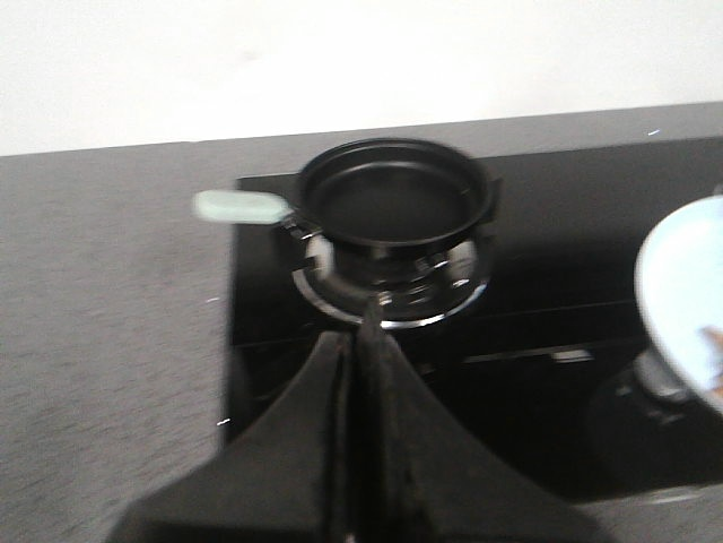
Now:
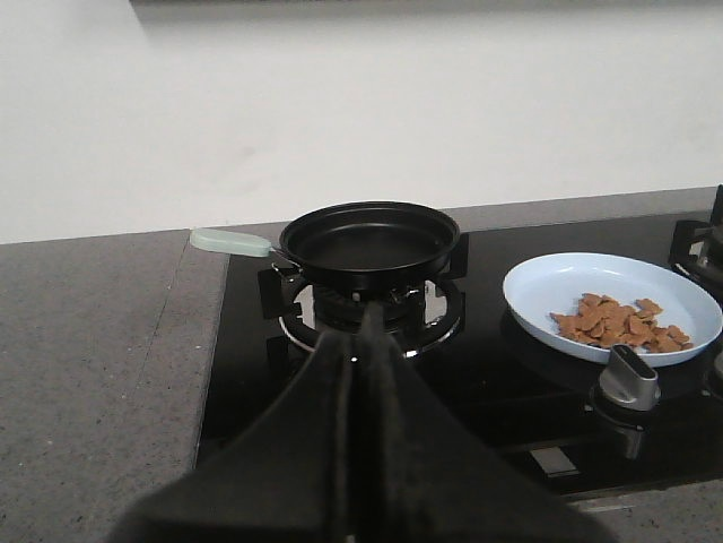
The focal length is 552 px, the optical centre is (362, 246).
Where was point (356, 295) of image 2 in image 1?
[376, 258]
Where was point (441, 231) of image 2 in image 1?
[470, 180]
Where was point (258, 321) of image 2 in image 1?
[273, 269]
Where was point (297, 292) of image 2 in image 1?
[315, 241]
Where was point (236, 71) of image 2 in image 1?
out of view
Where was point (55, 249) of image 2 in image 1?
[47, 166]
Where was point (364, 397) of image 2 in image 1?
on the gripper
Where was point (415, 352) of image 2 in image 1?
[440, 316]
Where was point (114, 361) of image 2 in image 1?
[128, 315]
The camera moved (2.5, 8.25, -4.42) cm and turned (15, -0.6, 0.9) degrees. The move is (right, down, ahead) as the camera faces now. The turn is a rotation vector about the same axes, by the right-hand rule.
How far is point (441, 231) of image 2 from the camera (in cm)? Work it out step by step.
Match in image 1: (470, 180)
Lens distortion: small
Without the rotation = (470, 180) rotated by (-15, 0.6, -0.9) degrees = (476, 324)
Parallax in y = 324 - 231 = 93 px
Pixels from centre = 324 - 246 = 78 px
Depth = (focal length × move down - pixels from centre × move ahead) / parallax = (552 × 8.25 - 78 × (-4.42)) / 93 = (4554 - (-344.76)) / 93 = 4898.76 / 93 = 52.7 cm
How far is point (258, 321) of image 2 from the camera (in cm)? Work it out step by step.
Match in image 1: (273, 269)
Lens distortion: small
Without the rotation = (273, 269) rotated by (-15, 0.6, -0.9) degrees = (276, 420)
Parallax in y = 420 - 321 = 99 px
Pixels from centre = 420 - 246 = 174 px
Depth = (focal length × move down - pixels from centre × move ahead) / parallax = (552 × 8.25 - 174 × (-4.42)) / 99 = (4554 - (-769.08)) / 99 = 5323.08 / 99 = 53.8 cm
